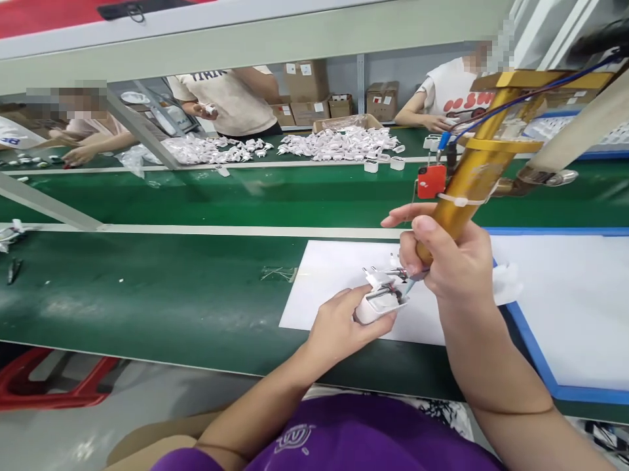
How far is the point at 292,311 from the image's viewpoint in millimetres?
401

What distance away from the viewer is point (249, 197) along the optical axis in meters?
0.76

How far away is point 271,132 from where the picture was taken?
1.17 meters

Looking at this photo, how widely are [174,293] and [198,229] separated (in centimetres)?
21.4

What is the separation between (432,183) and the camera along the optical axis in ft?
0.43

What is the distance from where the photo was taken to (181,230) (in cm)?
62.1

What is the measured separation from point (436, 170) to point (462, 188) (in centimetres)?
2.2

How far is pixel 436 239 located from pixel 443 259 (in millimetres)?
21

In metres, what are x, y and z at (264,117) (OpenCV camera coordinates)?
(-0.231, -0.750, 1.039)

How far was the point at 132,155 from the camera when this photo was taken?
957mm

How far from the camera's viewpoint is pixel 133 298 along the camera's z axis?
0.51 metres

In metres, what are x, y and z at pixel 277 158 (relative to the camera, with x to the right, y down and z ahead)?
(-0.146, -0.422, 0.889)

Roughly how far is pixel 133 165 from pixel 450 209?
48.01 inches

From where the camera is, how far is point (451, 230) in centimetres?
14.8

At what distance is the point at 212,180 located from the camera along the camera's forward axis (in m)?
0.86

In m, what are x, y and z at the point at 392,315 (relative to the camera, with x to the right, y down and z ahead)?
(0.090, 0.123, 0.240)

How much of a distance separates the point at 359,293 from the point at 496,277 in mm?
283
